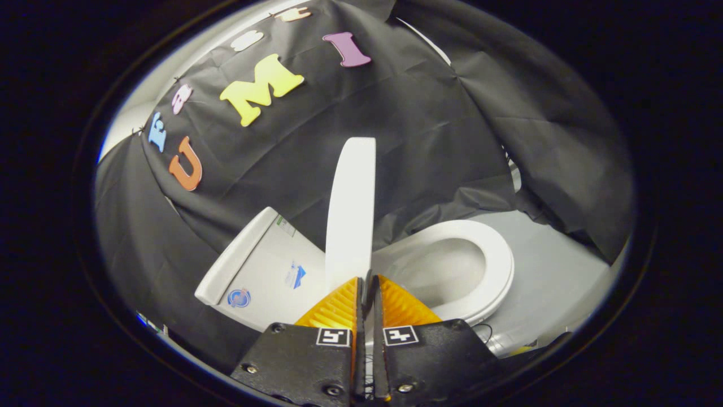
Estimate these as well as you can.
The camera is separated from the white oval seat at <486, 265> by 31.6 cm.
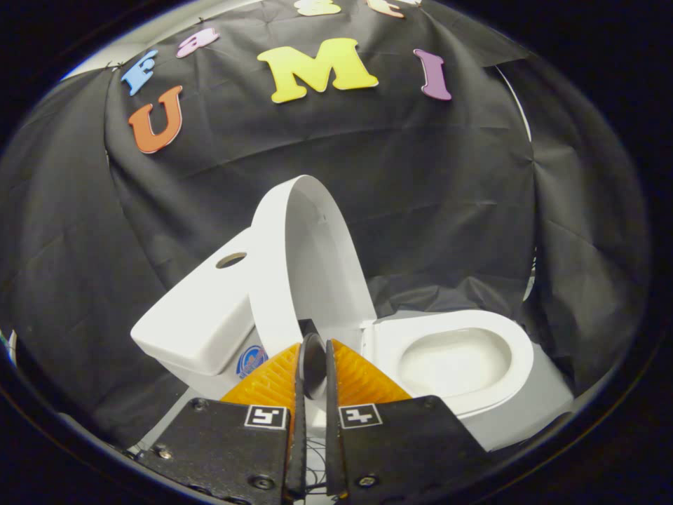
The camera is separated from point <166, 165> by 73.7 cm.
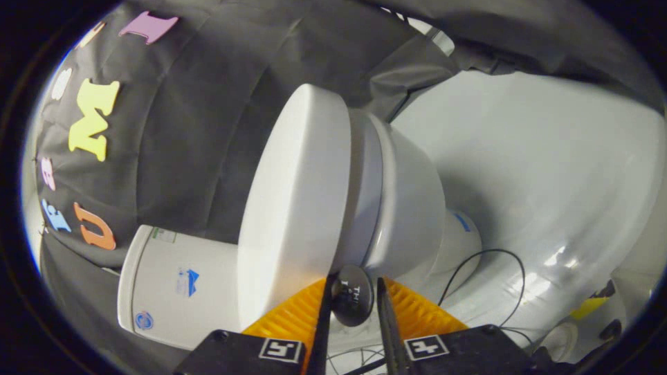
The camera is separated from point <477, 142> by 48.8 cm.
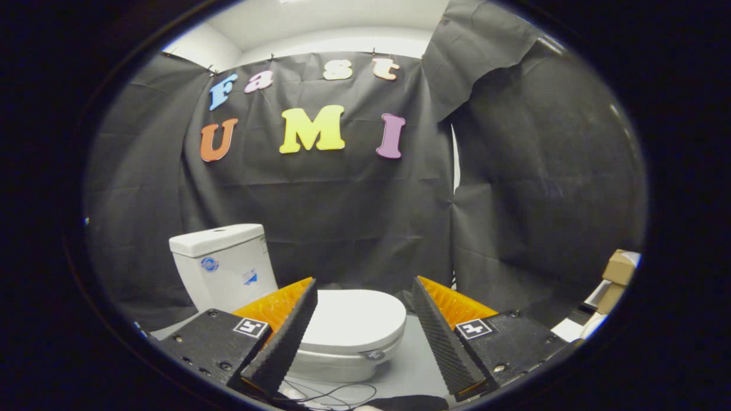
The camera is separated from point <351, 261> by 127.7 cm.
